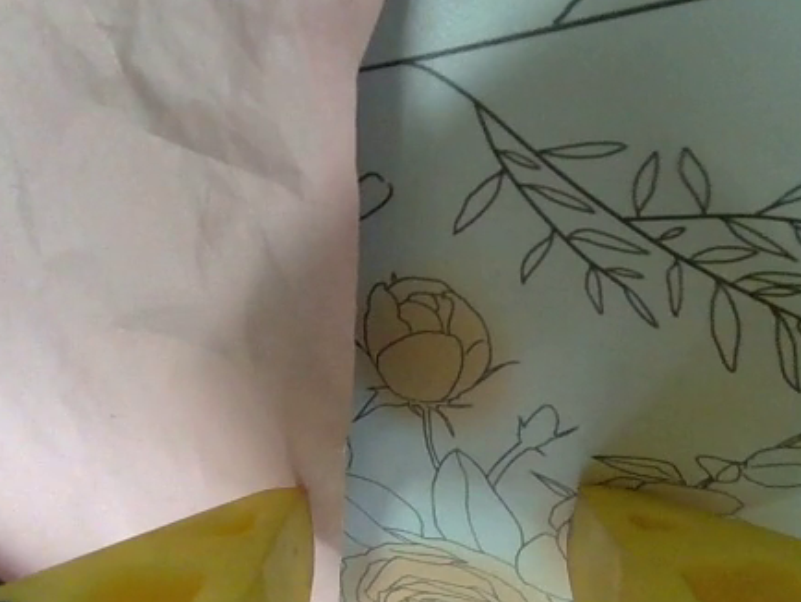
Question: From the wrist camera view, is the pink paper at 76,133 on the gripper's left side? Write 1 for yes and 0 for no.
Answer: 1

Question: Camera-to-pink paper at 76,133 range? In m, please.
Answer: Somewhere near 0.084 m.

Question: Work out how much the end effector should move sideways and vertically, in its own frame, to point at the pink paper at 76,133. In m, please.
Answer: Move the gripper 0.043 m left and 0.048 m up.

